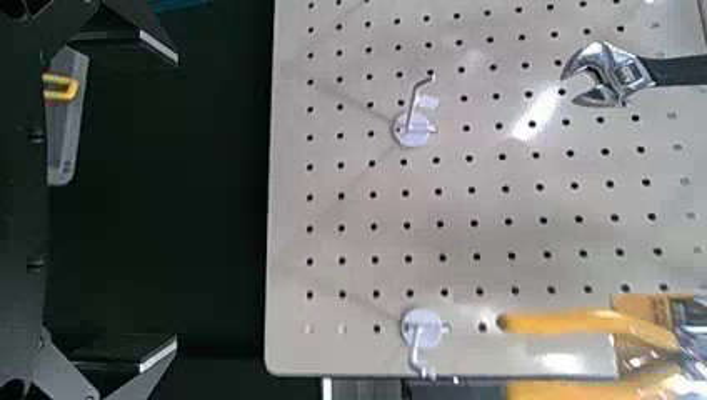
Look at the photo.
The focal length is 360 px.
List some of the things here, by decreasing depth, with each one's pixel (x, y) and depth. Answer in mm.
- white pegboard hook: [412, 127], 327 mm
- beige pegboard: [432, 154], 325 mm
- white pegboard hook: [421, 329], 296 mm
- yellow pliers: [69, 84], 251 mm
- adjustable wrench: [617, 74], 229 mm

